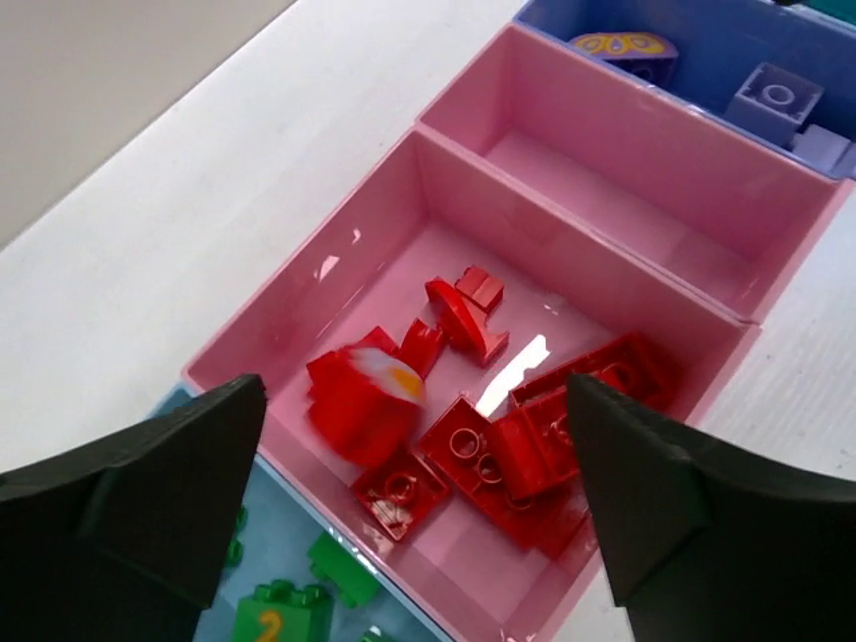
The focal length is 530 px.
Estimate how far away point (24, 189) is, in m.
0.318
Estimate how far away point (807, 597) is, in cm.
5.7
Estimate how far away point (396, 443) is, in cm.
21.6
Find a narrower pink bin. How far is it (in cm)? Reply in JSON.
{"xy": [717, 210], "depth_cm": 25.4}
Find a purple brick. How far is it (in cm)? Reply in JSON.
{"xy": [777, 99], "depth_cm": 25.6}
